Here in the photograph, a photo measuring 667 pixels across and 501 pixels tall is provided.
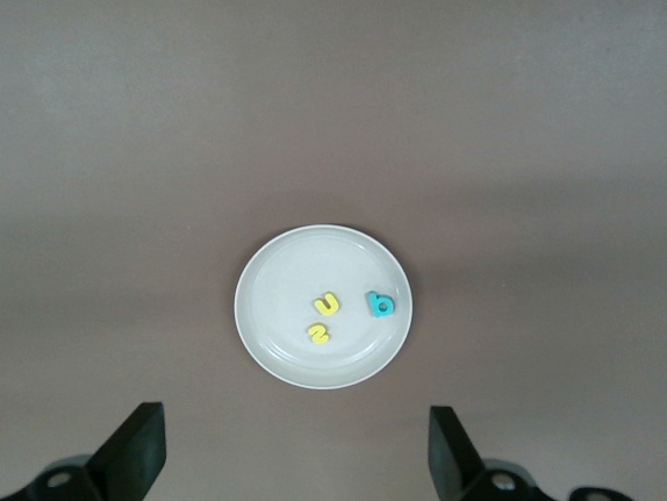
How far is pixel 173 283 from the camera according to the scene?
51.6 centimetres

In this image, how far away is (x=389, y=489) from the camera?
0.599 metres

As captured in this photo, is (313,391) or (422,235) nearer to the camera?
(422,235)

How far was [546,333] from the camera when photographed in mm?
538

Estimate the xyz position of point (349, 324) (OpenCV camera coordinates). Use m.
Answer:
(0.018, 0.087, 0.530)

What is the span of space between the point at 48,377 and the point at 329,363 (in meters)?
0.348

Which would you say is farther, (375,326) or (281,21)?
(375,326)

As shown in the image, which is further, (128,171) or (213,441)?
(213,441)

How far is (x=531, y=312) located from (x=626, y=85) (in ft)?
0.859

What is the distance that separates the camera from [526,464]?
0.589 meters

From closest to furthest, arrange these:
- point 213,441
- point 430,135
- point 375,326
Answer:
point 430,135 < point 375,326 < point 213,441

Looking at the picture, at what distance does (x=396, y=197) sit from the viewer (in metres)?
0.492

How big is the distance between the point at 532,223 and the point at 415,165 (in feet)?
0.489

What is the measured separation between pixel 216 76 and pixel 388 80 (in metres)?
0.175

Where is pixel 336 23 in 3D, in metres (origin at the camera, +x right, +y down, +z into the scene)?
(0.003, -0.224, 0.443)

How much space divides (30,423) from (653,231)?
2.588ft

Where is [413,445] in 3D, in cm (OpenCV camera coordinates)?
(10.3, 25.3, 58.0)

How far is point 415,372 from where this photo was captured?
0.551 m

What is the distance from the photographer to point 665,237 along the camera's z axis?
50.7 cm

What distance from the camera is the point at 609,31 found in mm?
448

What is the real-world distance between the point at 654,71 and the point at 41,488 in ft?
1.917

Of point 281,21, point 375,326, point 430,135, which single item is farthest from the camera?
point 375,326

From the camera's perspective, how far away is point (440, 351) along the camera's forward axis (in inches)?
21.41
